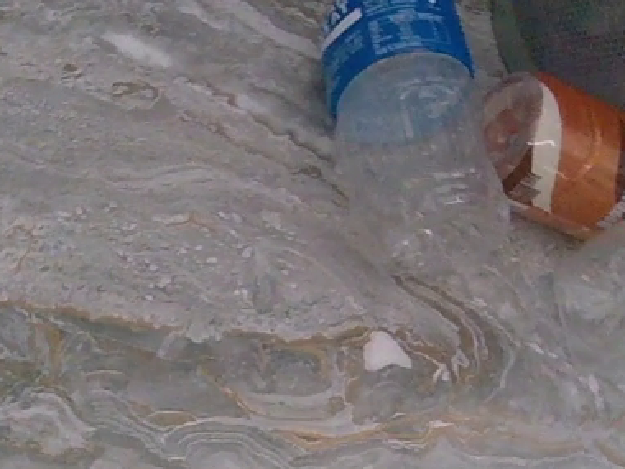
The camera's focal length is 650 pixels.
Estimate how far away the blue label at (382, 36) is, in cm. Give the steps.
Actual size: about 5.9 cm
Opposite edges: (322, 54), (456, 14)
Apparent size = sqrt((456 - 322)^2 + (54 - 14)^2) = 140 px
Distance from the camera = focal length * actual size / apparent size = 650 * 5.9 / 140 = 27.4 cm
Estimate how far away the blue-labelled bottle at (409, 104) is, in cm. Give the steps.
Actual size: about 5.8 cm
Opposite edges: (335, 123), (473, 88)
Apparent size = sqrt((473 - 335)^2 + (123 - 88)^2) = 142 px
Distance from the camera = focal length * actual size / apparent size = 650 * 5.8 / 142 = 26.5 cm
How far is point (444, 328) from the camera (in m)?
0.287
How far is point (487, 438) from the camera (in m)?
0.273
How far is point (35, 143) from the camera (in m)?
0.268
